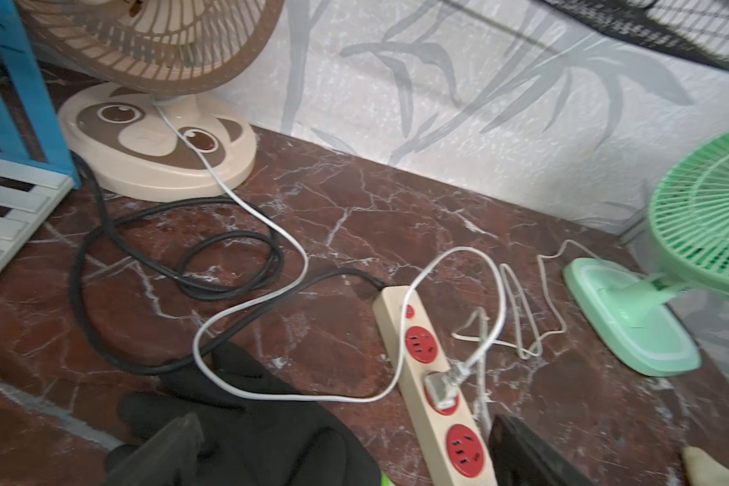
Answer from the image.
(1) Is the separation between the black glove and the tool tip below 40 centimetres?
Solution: Yes.
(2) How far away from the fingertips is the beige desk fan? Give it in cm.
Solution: Approximately 33.2 centimetres.
